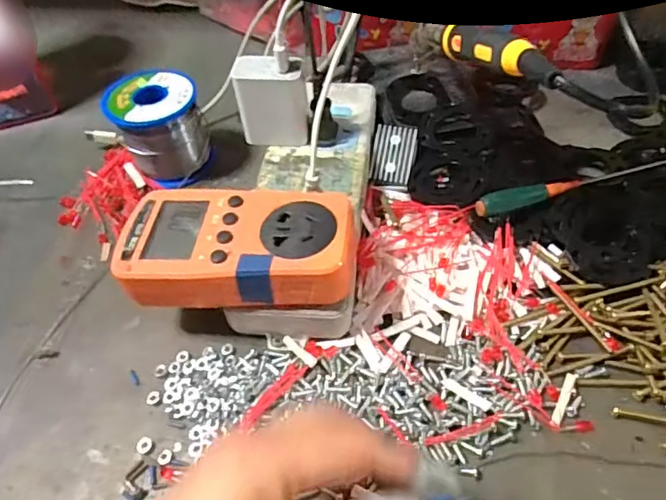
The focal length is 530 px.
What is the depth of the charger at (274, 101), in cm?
37.4
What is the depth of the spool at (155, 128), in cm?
41.1
